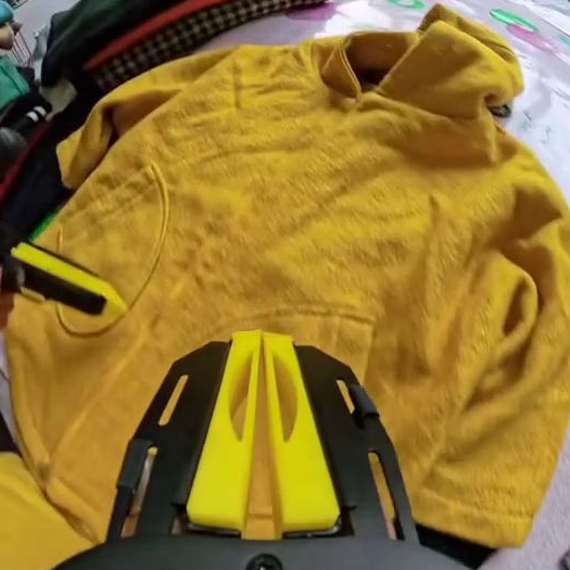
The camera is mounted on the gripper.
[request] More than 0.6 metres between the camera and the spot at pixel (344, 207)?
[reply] no
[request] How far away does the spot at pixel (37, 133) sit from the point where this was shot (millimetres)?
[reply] It's 489 millimetres away.
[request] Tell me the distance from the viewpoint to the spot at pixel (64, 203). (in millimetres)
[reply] Somewhere near 418 millimetres.
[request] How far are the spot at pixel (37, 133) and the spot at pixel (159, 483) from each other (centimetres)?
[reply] It's about 77.6 centimetres.
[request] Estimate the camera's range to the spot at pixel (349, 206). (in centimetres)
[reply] Roughly 32.6 centimetres.
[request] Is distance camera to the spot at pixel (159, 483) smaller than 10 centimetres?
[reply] yes
